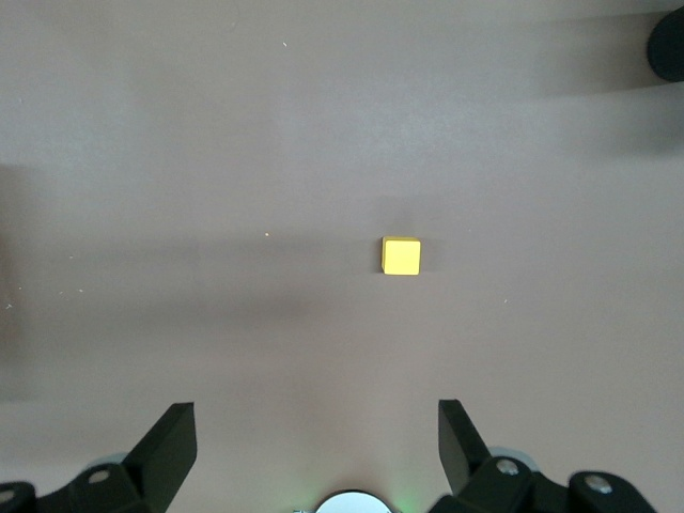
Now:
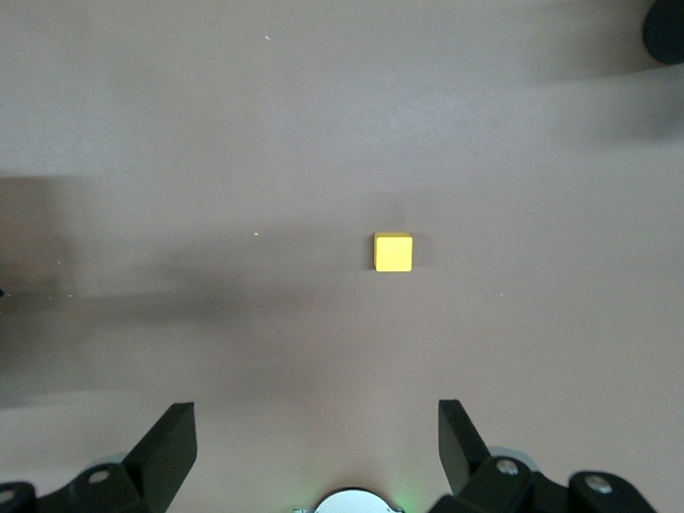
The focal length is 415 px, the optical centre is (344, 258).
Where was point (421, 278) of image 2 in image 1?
[428, 282]
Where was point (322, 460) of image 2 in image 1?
[324, 461]
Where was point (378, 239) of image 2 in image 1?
[387, 243]
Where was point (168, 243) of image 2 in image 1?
[179, 241]
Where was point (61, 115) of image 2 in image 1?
[80, 113]
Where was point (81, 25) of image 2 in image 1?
[105, 26]
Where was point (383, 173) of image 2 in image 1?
[393, 179]
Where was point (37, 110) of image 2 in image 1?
[58, 108]
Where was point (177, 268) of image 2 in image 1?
[188, 266]
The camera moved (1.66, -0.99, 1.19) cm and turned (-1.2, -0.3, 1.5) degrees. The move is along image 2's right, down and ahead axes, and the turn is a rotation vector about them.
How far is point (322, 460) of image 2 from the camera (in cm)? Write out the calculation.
In image 1: (324, 461)
Lens distortion: small
Corrected for the turn = (324, 461) rotated by (1.2, 0.3, -1.5) degrees = (332, 451)
Parallax in x = 332 - 322 = 10 px
Pixels from centre = 332 - 344 = -12 px
Depth = (focal length * move right - pixels from centre * move ahead) / parallax = (415 * 1.66 - (-12) * 1.19) / 10 = (688.9 - (-14.28)) / 10 = 703.18 / 10 = 70.3 cm
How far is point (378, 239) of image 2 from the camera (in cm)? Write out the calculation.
In image 1: (387, 243)
Lens distortion: small
Corrected for the turn = (387, 243) rotated by (1.2, 0.3, -1.5) degrees = (389, 233)
Parallax in x = 389 - 378 = 11 px
Pixels from centre = 389 - 344 = 45 px
Depth = (focal length * move right - pixels from centre * move ahead) / parallax = (415 * 1.66 - 45 * 1.19) / 11 = (688.9 - 53.55) / 11 = 635.35 / 11 = 57.8 cm
